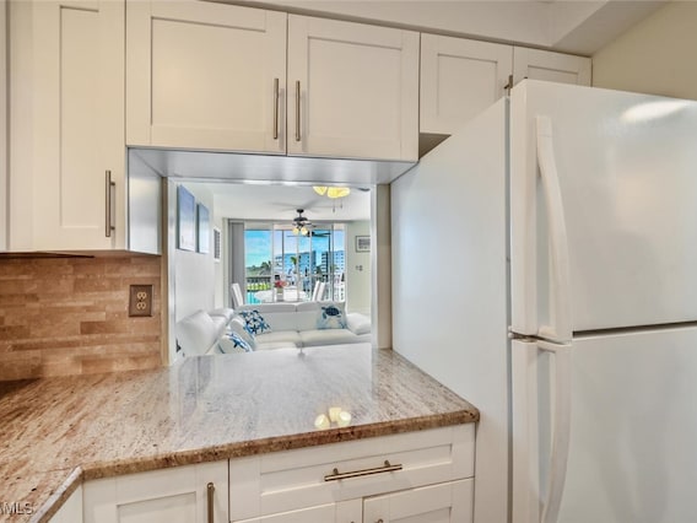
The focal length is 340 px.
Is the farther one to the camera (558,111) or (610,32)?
(610,32)

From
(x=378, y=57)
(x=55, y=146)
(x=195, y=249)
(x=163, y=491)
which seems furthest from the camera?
(x=195, y=249)

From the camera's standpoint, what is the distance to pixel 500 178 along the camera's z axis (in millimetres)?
835

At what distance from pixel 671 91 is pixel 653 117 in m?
0.49

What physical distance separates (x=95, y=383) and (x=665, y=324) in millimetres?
1784

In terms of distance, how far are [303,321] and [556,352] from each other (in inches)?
159

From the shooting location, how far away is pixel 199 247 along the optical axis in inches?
95.4

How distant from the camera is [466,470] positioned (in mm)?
987

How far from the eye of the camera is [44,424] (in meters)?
0.90

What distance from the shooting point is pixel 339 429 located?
34.6 inches

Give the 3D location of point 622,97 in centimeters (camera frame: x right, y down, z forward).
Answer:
(66, -40, 83)

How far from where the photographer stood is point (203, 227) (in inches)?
106

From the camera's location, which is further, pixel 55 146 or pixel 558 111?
pixel 55 146

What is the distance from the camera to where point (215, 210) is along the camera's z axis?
4480mm

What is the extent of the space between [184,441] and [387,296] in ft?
3.45

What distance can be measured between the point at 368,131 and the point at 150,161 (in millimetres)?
770

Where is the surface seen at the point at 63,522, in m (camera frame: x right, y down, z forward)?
(-0.57, 0.52, 0.66)

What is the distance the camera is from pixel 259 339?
4.02 metres

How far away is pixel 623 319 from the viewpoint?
828 mm

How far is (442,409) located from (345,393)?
317mm

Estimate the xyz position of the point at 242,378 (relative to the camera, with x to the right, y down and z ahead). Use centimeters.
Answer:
(-40, 45, 127)

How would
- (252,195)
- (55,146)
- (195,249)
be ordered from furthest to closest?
(252,195)
(195,249)
(55,146)

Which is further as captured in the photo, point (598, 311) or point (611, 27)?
point (611, 27)
